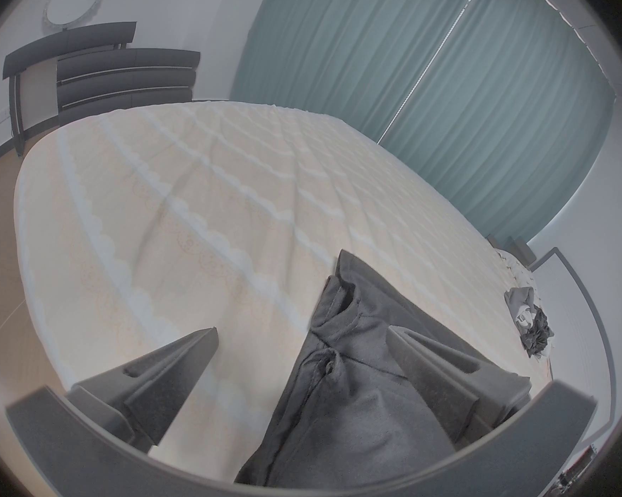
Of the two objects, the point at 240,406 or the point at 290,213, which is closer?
the point at 240,406

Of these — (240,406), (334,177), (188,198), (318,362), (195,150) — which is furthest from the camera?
(334,177)

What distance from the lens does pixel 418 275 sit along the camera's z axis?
0.264 m

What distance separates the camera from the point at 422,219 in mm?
447

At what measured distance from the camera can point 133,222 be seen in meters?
0.112

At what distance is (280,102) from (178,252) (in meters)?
1.918

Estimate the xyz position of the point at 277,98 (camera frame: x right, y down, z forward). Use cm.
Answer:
(-30.6, -142.9, 141.3)

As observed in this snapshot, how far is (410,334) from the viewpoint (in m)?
0.082

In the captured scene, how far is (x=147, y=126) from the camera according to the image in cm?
18.3

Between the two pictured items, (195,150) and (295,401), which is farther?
(195,150)

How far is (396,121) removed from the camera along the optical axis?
118.0 centimetres

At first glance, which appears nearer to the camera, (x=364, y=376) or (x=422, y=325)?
(x=364, y=376)

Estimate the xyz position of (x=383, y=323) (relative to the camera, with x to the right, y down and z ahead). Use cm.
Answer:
(6.3, 6.5, 14.8)

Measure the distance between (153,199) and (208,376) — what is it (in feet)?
0.514

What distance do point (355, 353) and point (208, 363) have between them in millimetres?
104

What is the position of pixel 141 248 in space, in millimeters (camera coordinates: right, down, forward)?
(-127, 1, 106)

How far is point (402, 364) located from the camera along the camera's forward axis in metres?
0.076

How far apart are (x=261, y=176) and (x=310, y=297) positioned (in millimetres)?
173

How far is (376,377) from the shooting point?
0.432 feet

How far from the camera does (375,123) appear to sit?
1.257m

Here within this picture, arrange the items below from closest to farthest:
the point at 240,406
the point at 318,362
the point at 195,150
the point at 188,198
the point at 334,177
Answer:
the point at 240,406 → the point at 318,362 → the point at 188,198 → the point at 195,150 → the point at 334,177

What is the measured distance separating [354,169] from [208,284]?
0.427 meters

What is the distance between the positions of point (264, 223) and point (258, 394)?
0.480 ft
